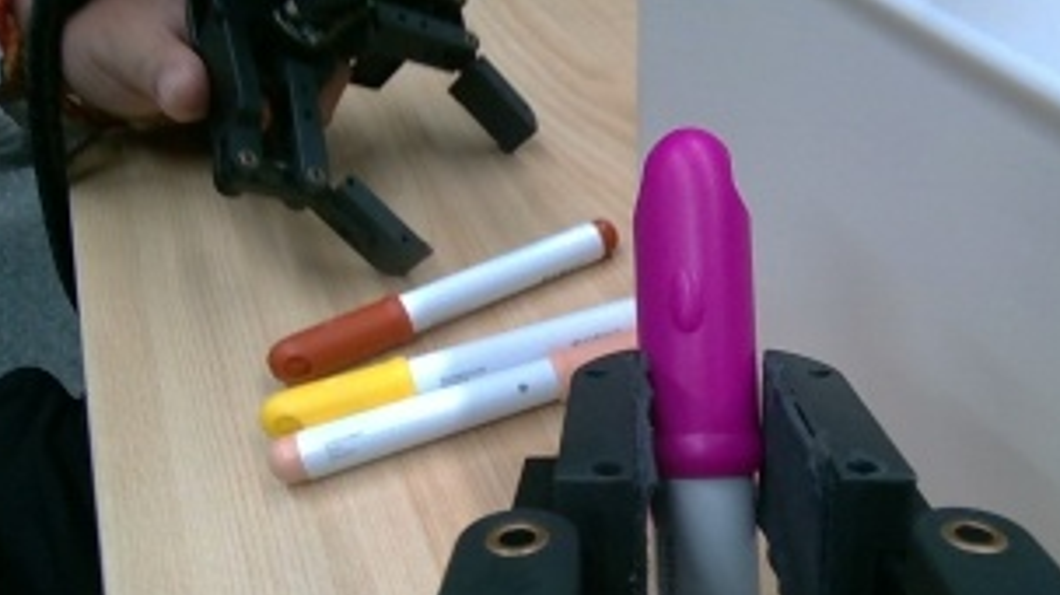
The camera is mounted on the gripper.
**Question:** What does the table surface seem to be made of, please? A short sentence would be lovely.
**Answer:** The table surface seems to be made of light-coloured wood.

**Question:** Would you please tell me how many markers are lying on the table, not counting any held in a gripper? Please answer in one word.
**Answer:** Three

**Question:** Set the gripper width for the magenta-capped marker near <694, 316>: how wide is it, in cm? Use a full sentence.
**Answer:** The estimated width of the magenta-capped marker near <694, 316> is 1.7 centimeters.

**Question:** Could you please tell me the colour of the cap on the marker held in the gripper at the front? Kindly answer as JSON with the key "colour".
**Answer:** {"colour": "magenta"}

